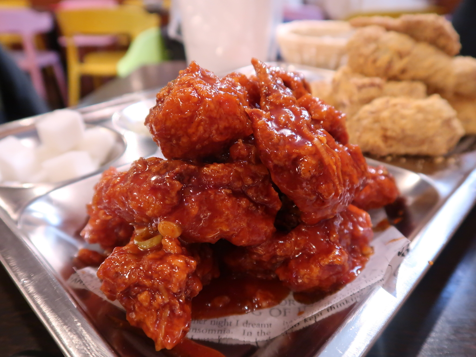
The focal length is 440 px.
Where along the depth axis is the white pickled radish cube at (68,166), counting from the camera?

9.9 in.

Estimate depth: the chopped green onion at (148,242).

6.4 in.

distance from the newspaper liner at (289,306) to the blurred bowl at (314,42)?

11.6 in.

